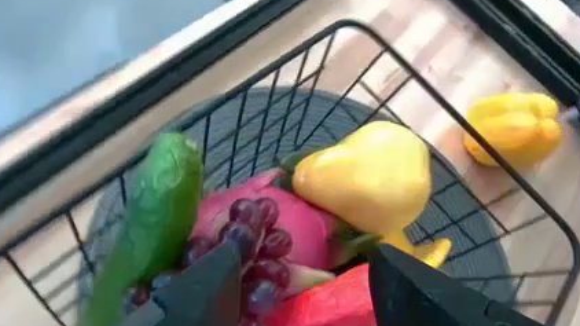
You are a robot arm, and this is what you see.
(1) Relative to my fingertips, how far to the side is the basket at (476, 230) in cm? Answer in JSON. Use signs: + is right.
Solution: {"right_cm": 18.6}
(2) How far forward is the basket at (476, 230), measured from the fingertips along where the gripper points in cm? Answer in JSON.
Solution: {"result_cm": 29.3}
